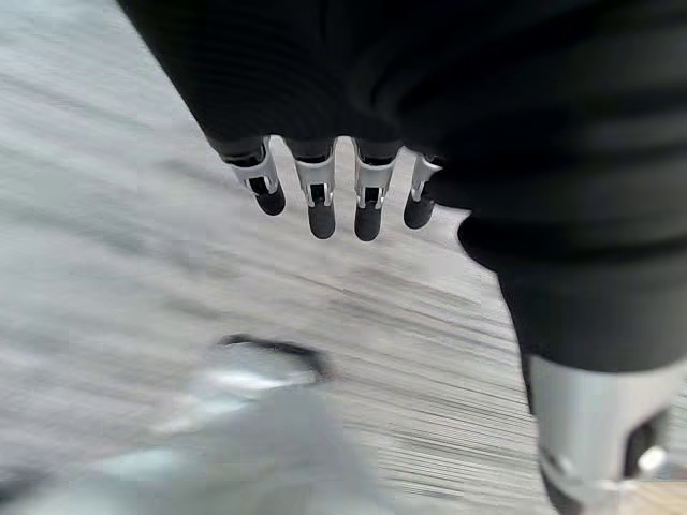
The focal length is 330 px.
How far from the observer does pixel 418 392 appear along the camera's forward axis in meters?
0.585

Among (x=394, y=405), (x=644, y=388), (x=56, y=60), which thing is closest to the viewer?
(x=644, y=388)

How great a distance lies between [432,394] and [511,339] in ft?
0.617

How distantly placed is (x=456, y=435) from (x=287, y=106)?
65.8 cm

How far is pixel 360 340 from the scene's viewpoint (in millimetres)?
557

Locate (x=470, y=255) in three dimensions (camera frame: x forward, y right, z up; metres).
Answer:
(0.069, 0.025, 0.004)

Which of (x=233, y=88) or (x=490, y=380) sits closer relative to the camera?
(x=233, y=88)

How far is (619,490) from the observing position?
0.069m

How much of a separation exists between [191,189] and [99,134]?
0.124 meters

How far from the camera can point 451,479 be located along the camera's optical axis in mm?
605

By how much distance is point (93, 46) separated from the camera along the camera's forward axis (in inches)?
16.69

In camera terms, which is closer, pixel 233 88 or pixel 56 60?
pixel 233 88

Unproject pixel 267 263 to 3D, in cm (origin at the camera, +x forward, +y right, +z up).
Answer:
(50.7, -12.6, 2.1)

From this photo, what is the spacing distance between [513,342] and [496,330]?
4.5 centimetres

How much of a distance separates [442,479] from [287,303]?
0.420 m

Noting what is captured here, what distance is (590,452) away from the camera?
0.067 meters

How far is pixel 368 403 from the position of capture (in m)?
0.560

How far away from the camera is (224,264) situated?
0.485 metres

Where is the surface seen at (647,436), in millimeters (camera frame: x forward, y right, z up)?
(62, 55, -29)

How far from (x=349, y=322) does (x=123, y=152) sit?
1.298ft

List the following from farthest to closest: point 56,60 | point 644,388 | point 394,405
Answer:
1. point 394,405
2. point 56,60
3. point 644,388

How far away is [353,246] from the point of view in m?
0.554
